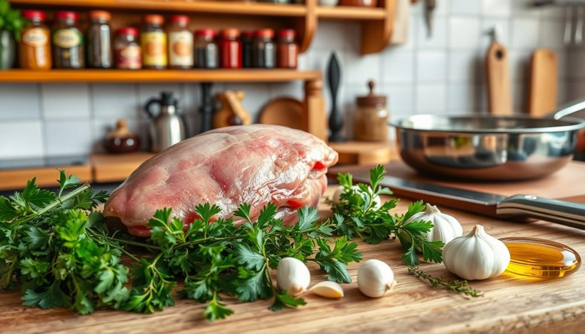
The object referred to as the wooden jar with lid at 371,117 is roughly 0.5 ft long.
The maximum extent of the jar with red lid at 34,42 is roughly 0.4 ft.
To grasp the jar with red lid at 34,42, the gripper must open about 0.2 ft.
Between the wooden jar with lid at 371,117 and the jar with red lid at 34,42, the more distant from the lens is the wooden jar with lid.
